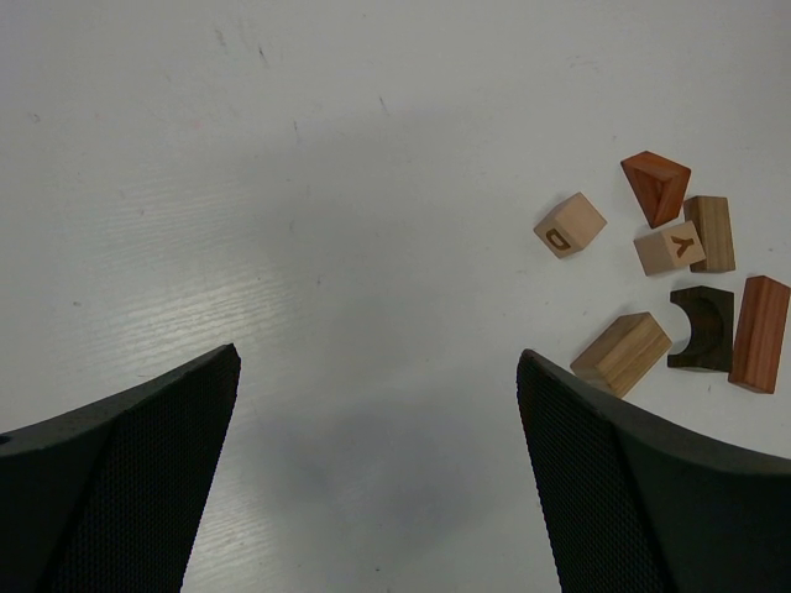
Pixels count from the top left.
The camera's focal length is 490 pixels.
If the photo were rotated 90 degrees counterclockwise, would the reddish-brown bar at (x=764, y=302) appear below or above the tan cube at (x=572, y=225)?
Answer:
above
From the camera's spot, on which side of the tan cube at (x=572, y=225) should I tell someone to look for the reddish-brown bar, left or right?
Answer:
right
